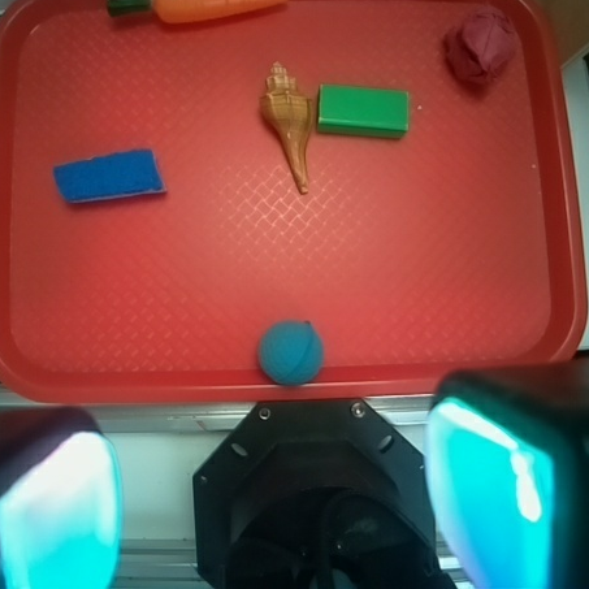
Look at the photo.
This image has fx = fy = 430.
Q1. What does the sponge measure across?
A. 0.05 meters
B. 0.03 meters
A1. B.

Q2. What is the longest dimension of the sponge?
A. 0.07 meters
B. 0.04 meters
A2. A.

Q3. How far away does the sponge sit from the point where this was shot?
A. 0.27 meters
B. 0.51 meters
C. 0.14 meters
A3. A.

